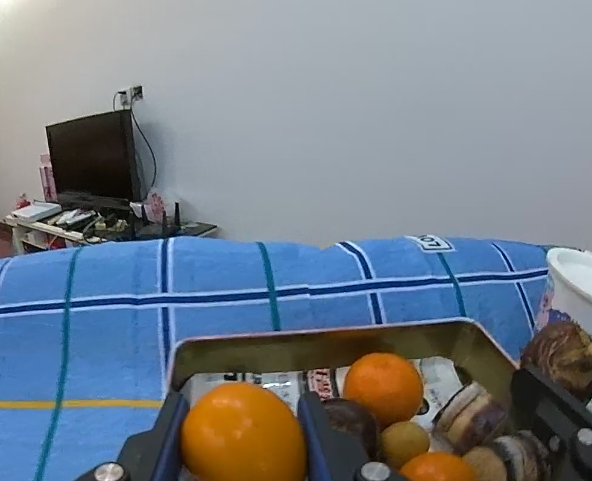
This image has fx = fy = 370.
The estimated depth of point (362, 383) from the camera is 0.19 m.
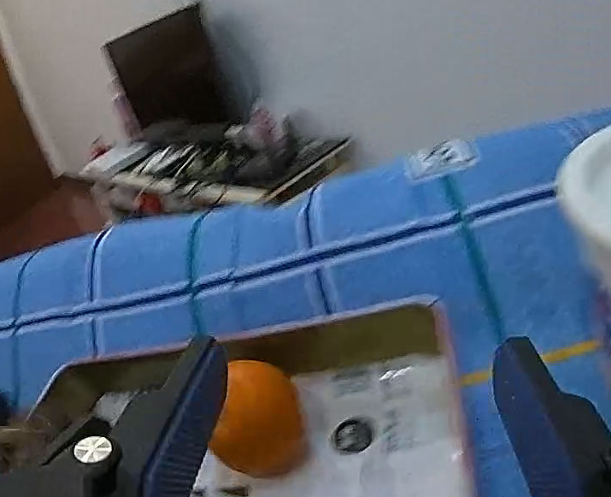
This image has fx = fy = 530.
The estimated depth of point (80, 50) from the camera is 2.68 m.
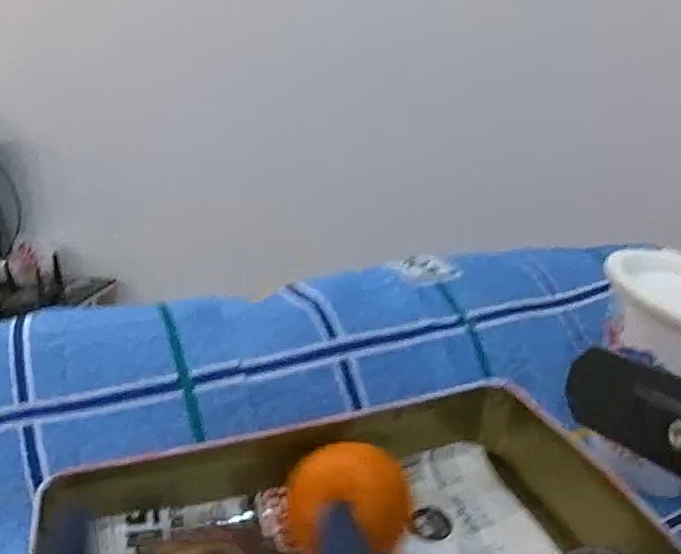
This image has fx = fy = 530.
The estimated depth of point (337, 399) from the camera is 0.25 m.
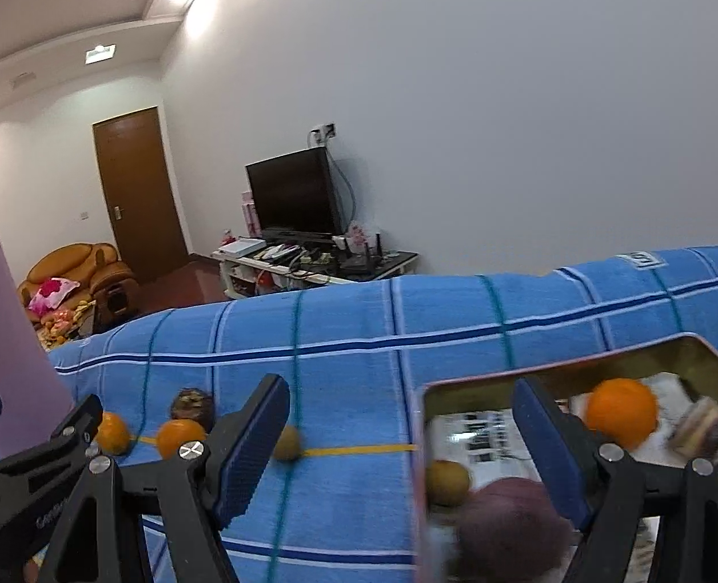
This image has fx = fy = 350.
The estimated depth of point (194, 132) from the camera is 2.93 m.
